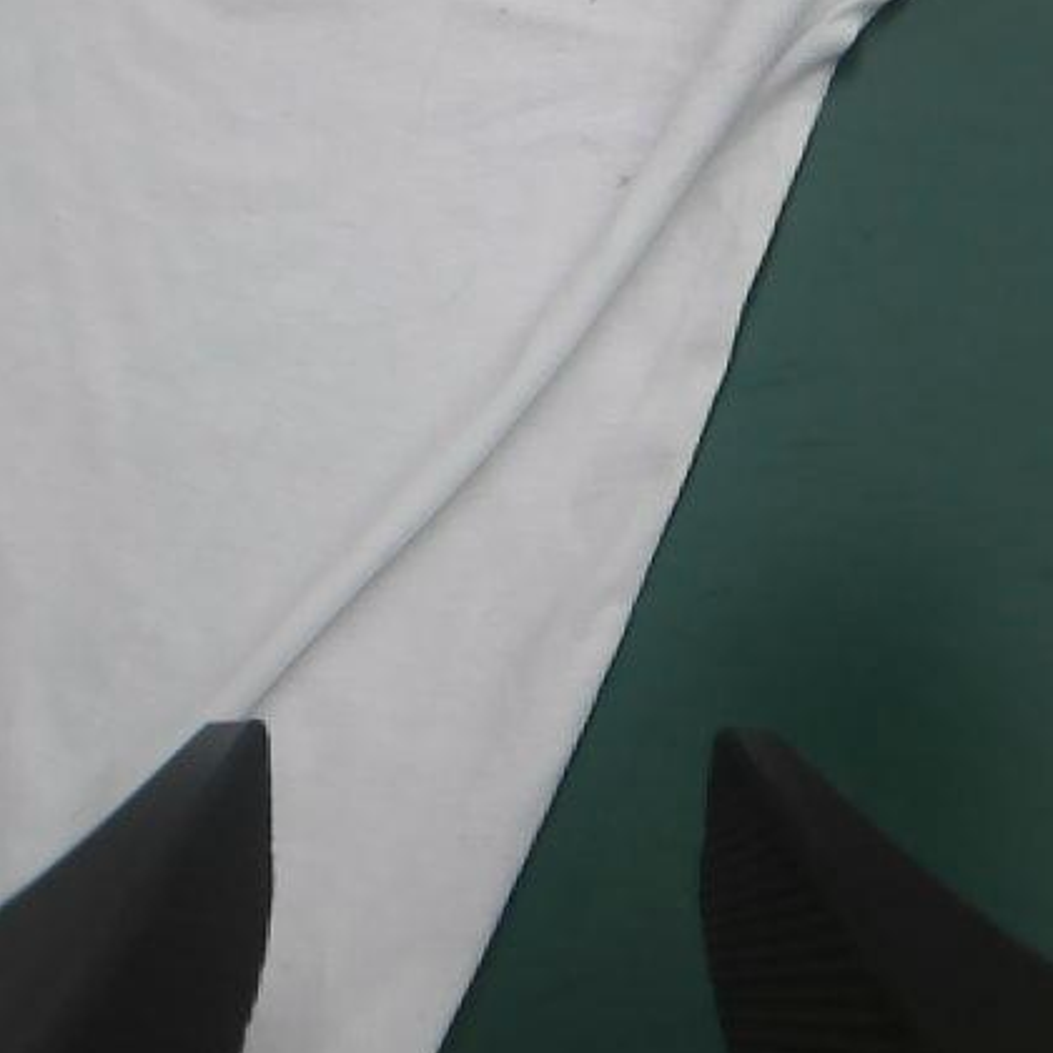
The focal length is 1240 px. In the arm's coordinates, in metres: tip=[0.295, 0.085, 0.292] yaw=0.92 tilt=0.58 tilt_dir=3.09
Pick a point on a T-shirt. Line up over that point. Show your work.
T-shirt: pixel (194, 334)
Where the gripper would land: (754, 702)
Gap right in the picture ≈ -0.164 m
Gap up in the picture ≈ 0.103 m
Picture right, in the arm's axes = (cos(yaw), sin(yaw)) = (cos(0.92), sin(0.92)) = (0.606, 0.796)
Picture up, in the arm's axes = (-sin(yaw), cos(yaw)) = (-0.796, 0.606)
Move = gap right × picture right + gap up × picture up = -0.164 × (0.606, 0.796) + 0.103 × (-0.796, 0.606) = (-0.181, -0.068) m
New position = tip + move = (0.295, 0.085) + (-0.181, -0.068) = (0.114, 0.017) m
Distance to move = √((-0.181)² + (-0.068)²) = 0.193 m
Lined up before the move (within 0.02 m)? 0.193 ≥ 0.02, so no
